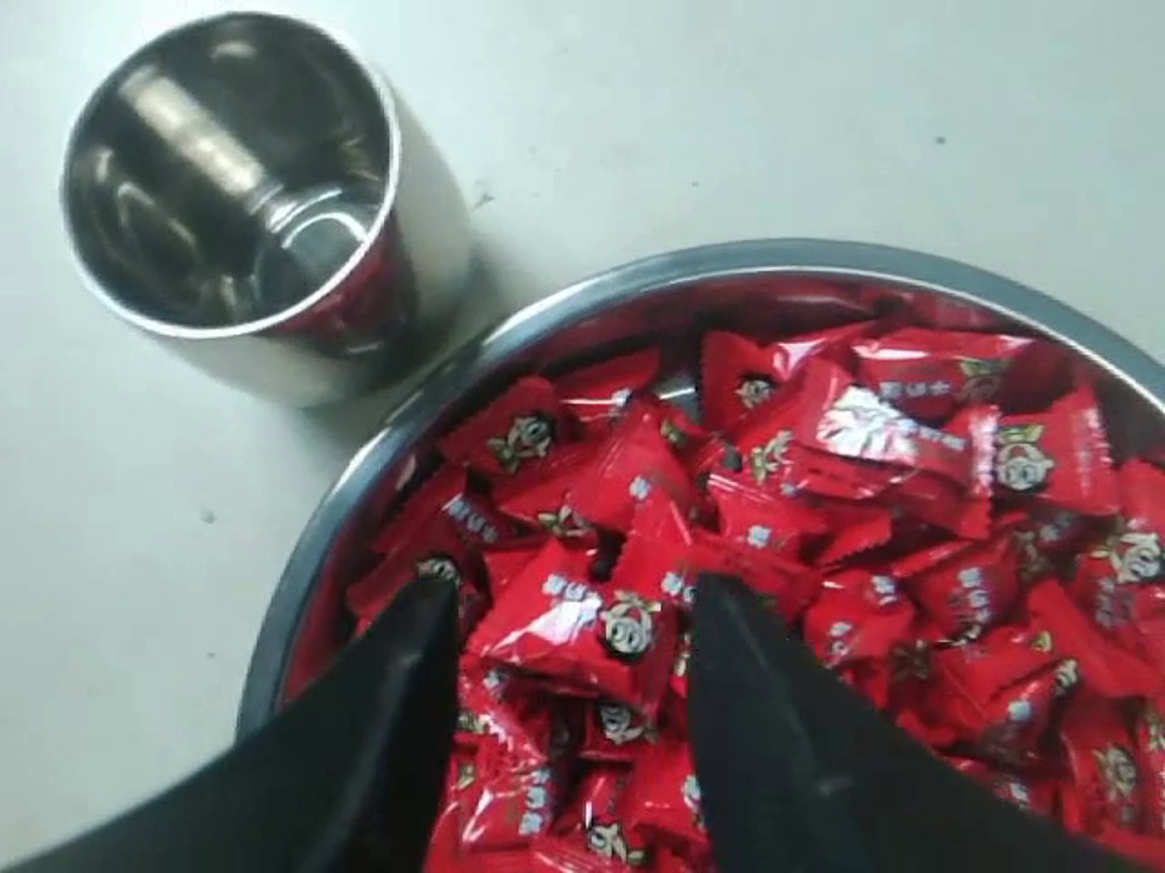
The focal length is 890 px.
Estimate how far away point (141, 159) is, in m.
0.190
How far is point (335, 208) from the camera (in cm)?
23.3
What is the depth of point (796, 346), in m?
0.212
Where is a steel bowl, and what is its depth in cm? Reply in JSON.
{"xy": [761, 286], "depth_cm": 20.4}
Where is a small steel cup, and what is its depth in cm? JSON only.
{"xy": [264, 213], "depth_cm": 22.7}
